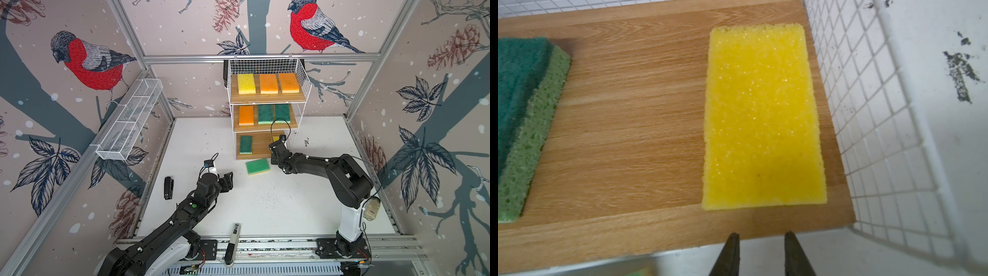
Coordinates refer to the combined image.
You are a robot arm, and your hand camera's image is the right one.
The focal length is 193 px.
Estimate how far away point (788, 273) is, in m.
0.083
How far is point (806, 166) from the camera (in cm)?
10.9
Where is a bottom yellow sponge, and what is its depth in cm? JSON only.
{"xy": [763, 117], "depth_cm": 11.7}
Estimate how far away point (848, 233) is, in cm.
12.8
